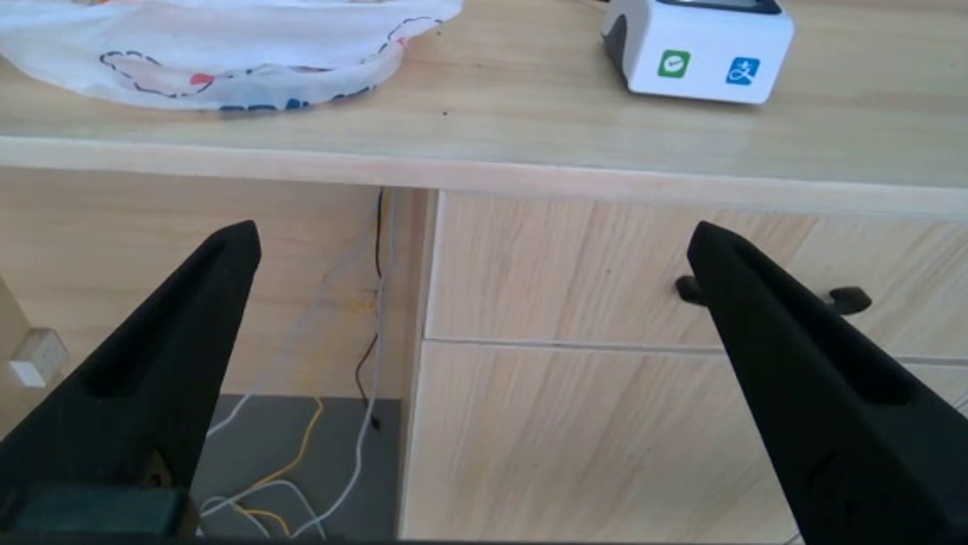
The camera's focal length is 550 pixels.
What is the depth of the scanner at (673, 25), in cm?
35.4
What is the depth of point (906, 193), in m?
0.308
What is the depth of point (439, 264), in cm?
34.2
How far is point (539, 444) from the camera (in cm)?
48.0
